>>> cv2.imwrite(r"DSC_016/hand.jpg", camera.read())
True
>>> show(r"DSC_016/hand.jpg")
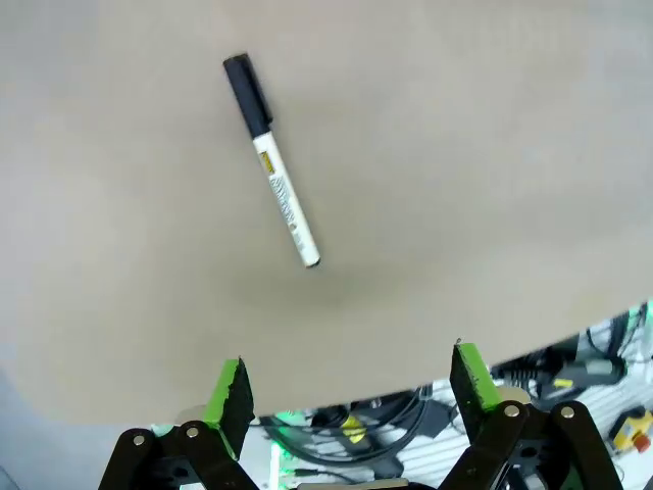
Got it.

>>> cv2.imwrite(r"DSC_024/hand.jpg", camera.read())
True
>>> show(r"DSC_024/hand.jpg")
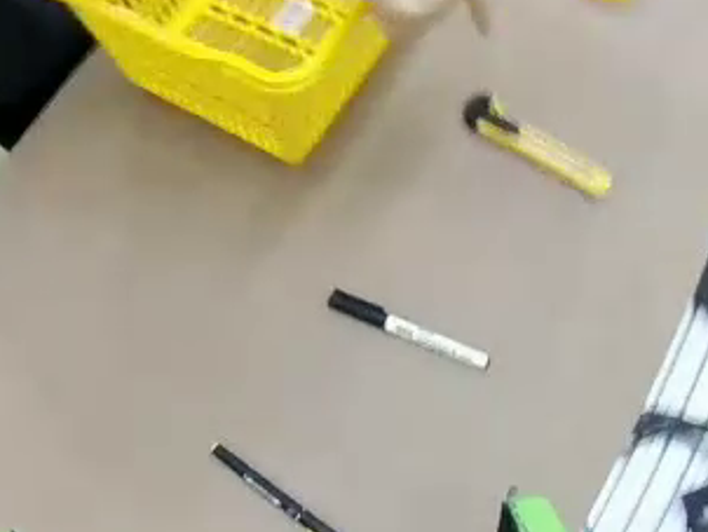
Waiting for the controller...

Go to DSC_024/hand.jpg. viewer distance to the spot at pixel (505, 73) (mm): 773
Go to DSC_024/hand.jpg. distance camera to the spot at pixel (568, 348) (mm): 677
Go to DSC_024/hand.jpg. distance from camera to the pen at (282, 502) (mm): 627
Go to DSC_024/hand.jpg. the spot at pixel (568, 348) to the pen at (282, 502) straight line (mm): 261
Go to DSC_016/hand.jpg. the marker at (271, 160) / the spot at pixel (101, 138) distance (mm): 123
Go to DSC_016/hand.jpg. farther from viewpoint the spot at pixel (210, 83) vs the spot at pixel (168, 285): spot at pixel (168, 285)
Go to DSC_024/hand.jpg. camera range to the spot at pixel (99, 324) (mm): 679
